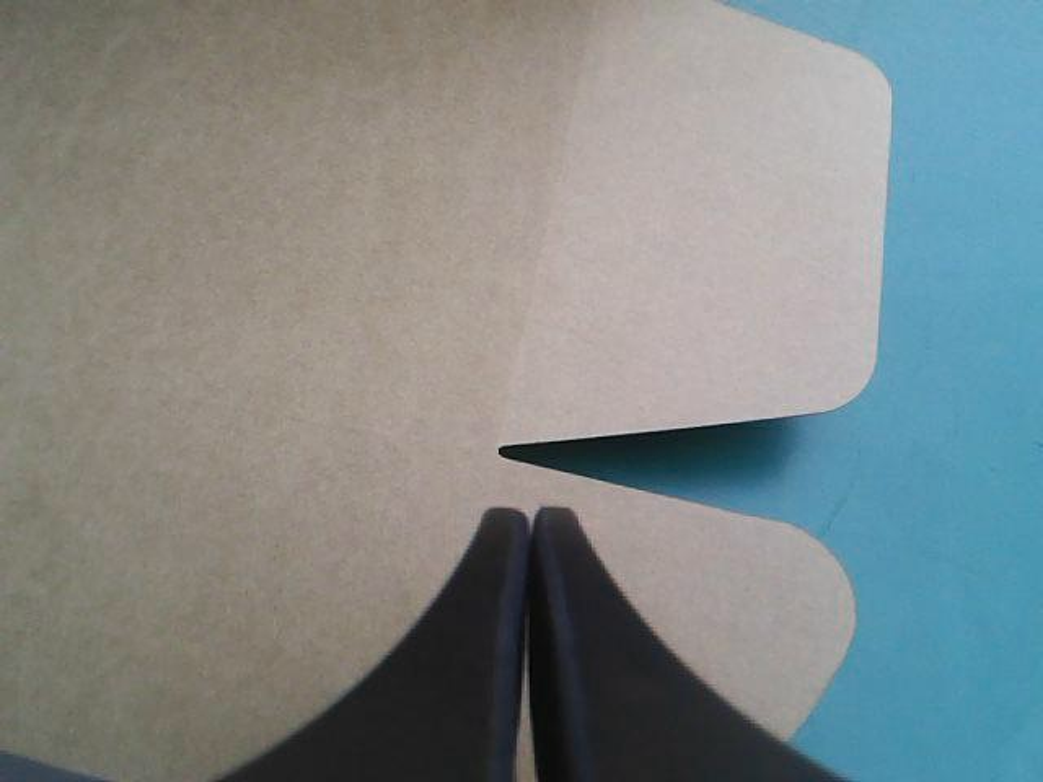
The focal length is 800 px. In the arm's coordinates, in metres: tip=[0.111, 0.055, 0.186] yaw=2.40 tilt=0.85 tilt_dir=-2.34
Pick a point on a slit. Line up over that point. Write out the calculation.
Slit: pixel (652, 443)
Going straight down, the gripper lands at: (509, 656)
Gap right in the image ≈ 0.042 m
Gap up in the image ≈ 0.061 m
Image right, in the arm's axes = (cos(yaw), sin(yaw)) = (cos(2.40), sin(2.40)) = (-0.737, 0.675)
Image up, in the arm's axes = (-sin(yaw), cos(yaw)) = (-0.675, -0.737)
Move = gap right · image right + gap up · image up = 0.042 · (-0.737, 0.675) + 0.061 · (-0.675, -0.737) = (-0.072, -0.017) m
Target = tip + move = (0.111, 0.055) + (-0.072, -0.017) = (0.039, 0.038) m
Length of the move = √((-0.072)² + (-0.017)²) = 0.074 m
Lined up to begin with (within 0.02 m)? 0.074 ≥ 0.02, so no
